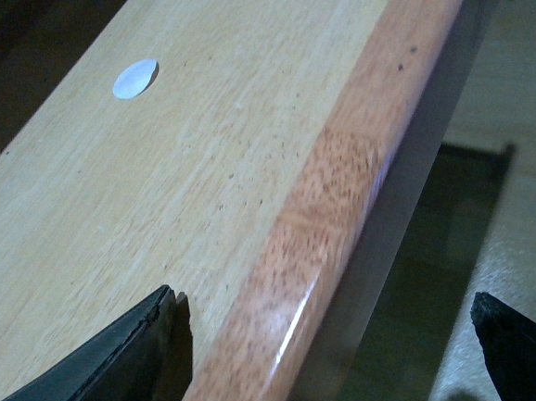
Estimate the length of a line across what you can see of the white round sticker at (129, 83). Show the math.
Real size ≈ 2.4 cm
Endpoints: (114, 96), (157, 62)
Size in pixels = √((157 − 114)² + (96 − 62)²) = 55 px
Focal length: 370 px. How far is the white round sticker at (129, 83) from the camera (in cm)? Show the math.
Depth = focal length × real size / size in pixels = 370 × 2.4 / 55 = 16.1 cm
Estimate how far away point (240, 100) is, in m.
0.133
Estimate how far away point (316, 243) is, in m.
0.078
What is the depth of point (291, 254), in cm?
7.9
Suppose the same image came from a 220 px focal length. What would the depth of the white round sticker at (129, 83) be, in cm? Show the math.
Depth = focal length × real size / size in pixels = 220 × 2.4 / 55 = 9.6 cm
